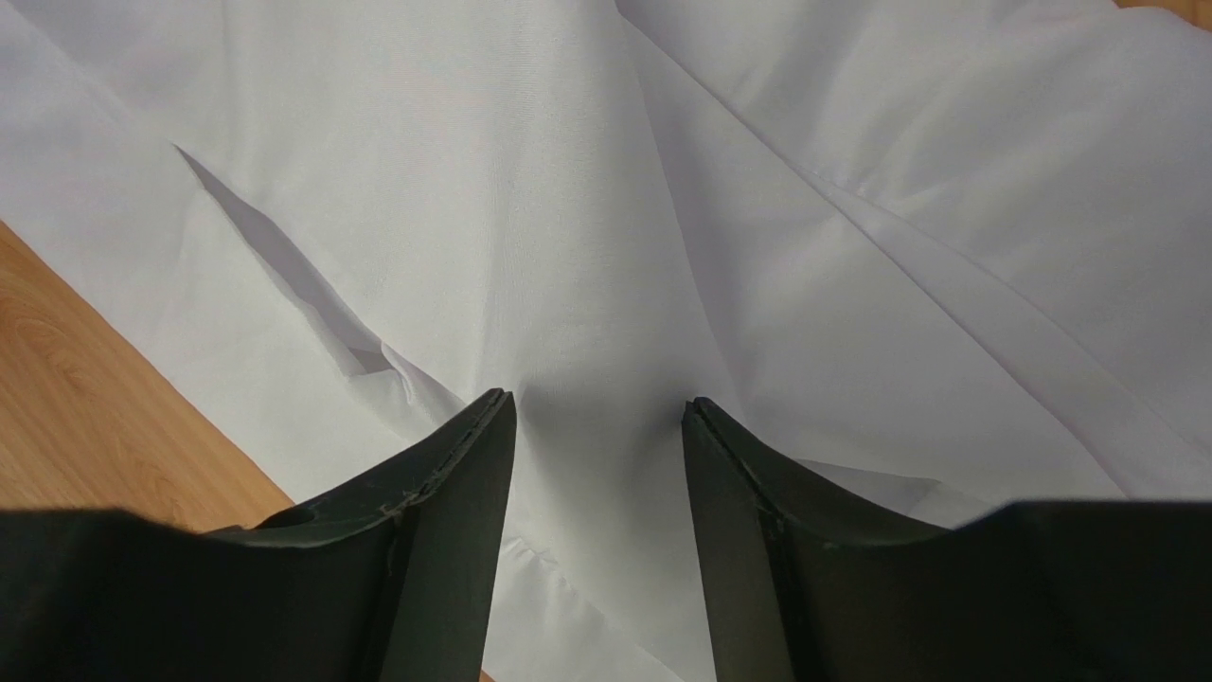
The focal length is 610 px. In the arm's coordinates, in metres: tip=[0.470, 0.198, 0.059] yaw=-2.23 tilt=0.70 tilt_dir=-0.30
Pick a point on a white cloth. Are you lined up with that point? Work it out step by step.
White cloth: pixel (835, 214)
Where the gripper would land if lowered vertically: (595, 408)
Error right in the image ≈ 0.054 m
Error up in the image ≈ 0.046 m
Image right, in the arm's axes = (cos(yaw), sin(yaw)) = (cos(-2.23), sin(-2.23)) = (-0.612, -0.790)
Image up, in the arm's axes = (-sin(yaw), cos(yaw)) = (0.790, -0.612)
Move = error right × image right + error up × image up = 0.054 × (-0.612, -0.790) + 0.046 × (0.790, -0.612) = (0.003, -0.071) m
New position = tip + move = (0.470, 0.198) + (0.003, -0.071) = (0.473, 0.127) m
Distance to move = √(0.003² + (-0.071)²) = 0.071 m
Lined up (within 0.02 m)? 0.071 ≥ 0.02, so no
